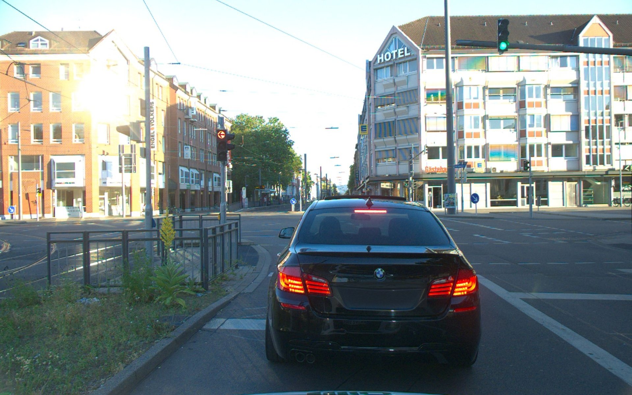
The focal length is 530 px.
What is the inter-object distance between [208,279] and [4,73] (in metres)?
60.2

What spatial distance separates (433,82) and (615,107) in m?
20.1

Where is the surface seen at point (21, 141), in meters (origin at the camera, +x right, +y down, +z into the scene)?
(-31.56, -5.26, 55.89)

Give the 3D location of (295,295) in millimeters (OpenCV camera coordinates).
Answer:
(-192, 722, 3982)

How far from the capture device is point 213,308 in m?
6.67

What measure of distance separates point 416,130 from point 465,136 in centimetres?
524

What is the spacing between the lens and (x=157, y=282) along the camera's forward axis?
8.14 metres

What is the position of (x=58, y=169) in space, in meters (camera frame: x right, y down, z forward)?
(-27.82, -2.57, 56.33)

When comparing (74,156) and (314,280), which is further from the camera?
(74,156)

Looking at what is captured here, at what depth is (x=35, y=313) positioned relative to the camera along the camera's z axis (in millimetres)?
6842

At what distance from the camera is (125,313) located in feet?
22.0

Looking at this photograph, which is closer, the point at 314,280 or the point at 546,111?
the point at 314,280

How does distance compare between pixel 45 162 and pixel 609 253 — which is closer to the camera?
pixel 609 253

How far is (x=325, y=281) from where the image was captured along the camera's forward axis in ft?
13.2

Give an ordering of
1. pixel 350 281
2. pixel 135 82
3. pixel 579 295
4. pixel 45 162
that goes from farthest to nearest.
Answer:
pixel 135 82
pixel 45 162
pixel 579 295
pixel 350 281

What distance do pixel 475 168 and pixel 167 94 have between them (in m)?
43.4

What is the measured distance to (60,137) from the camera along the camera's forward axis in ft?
219

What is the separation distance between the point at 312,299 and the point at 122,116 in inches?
2401

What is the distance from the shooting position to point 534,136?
2255 inches

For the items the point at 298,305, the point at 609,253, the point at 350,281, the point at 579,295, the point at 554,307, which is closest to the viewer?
the point at 298,305

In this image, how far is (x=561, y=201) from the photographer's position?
57849 mm

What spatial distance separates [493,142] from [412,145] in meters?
9.74

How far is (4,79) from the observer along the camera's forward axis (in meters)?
57.1
